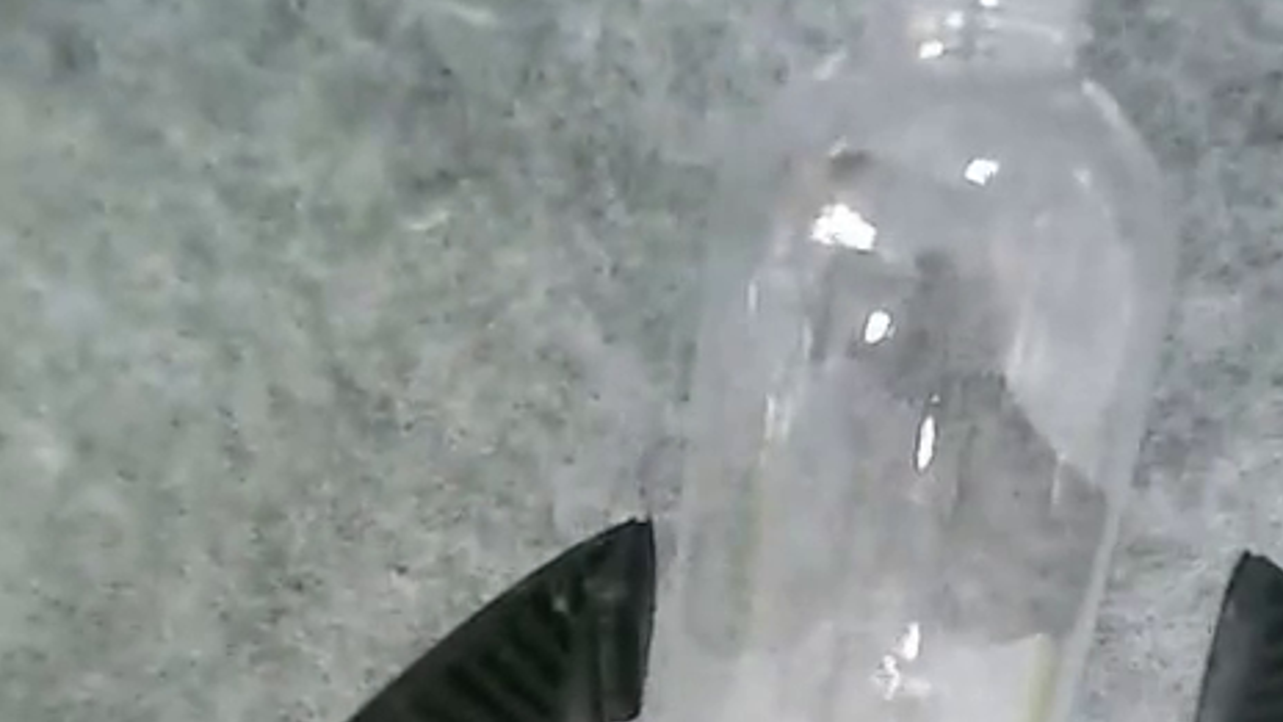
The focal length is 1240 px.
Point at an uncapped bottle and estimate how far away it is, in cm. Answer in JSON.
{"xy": [922, 316], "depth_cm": 13.4}
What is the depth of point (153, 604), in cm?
15.0
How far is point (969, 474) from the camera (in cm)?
13.8
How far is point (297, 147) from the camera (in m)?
0.13
